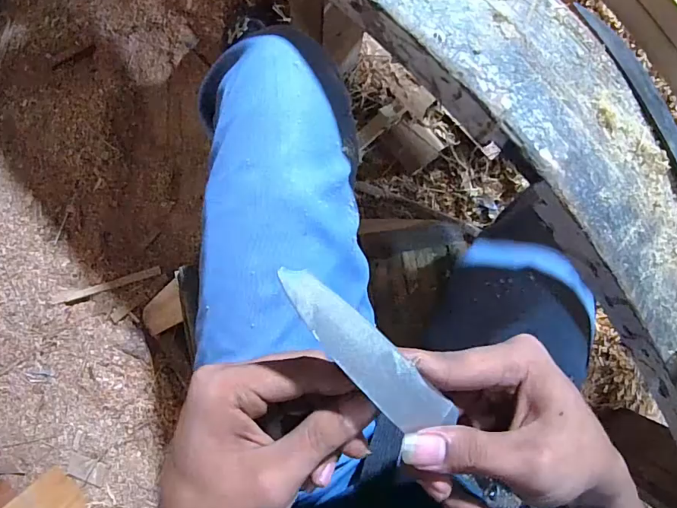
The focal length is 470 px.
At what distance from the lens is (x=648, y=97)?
296 mm

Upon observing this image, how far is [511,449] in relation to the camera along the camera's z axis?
18.3 centimetres

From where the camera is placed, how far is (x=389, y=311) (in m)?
0.540

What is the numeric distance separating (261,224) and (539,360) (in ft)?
0.682

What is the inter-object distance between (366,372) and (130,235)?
0.794 metres

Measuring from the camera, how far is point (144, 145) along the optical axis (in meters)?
0.888

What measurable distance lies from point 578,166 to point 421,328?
11.70 inches

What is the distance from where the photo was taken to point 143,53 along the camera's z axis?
882 mm

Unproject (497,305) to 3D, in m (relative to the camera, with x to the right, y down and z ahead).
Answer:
(0.165, 0.050, 0.462)

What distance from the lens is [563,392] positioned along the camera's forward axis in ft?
0.657

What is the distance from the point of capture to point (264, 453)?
0.191 meters

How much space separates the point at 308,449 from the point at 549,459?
0.363 ft

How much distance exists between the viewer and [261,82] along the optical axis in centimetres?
34.1

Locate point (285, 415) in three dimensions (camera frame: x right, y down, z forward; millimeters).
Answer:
(-28, 86, 237)

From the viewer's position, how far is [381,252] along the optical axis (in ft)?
1.791

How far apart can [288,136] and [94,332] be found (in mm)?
677

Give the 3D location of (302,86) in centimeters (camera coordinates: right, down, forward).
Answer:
(-2.6, -13.1, 34.7)
